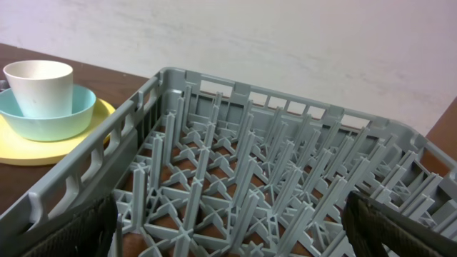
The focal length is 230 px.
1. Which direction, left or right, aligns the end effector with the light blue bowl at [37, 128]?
left
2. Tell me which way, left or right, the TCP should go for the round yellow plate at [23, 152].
left
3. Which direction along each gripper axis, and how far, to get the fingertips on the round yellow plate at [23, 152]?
26.6 cm to the left, 8.2 cm down, 18.4 cm forward
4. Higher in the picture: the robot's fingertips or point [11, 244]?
the robot's fingertips
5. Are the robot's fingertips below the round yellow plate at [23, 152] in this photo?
yes
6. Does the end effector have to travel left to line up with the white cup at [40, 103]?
yes
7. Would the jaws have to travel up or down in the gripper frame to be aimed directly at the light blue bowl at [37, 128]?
down
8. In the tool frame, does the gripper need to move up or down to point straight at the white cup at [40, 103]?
down
